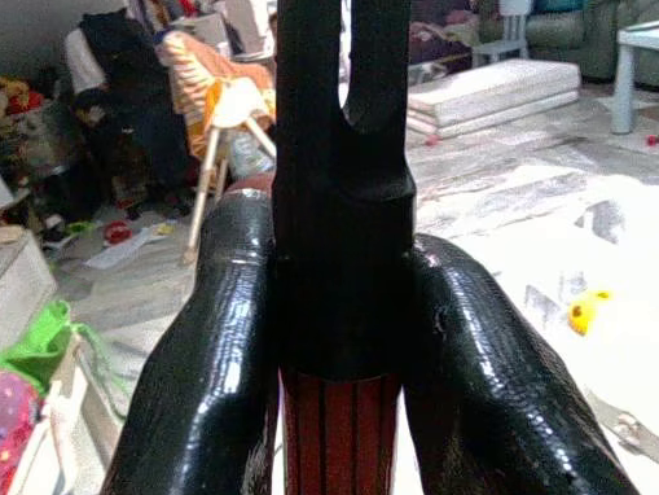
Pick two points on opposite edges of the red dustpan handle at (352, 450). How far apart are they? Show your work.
True size ≈ 1.9 cm
Edges: (286, 450), (394, 450)
Apparent size = 394 - 286 = 108 px
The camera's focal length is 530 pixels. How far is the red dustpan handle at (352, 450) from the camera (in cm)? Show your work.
Depth = focal length · true size / apparent size = 530 · 1.9 / 108 = 9.3 cm
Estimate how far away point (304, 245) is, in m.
0.07
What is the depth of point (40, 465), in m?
0.74
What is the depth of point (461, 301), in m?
0.07
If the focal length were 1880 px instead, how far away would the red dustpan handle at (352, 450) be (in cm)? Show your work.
Depth = focal length · true size / apparent size = 1880 · 1.9 / 108 = 33.1 cm
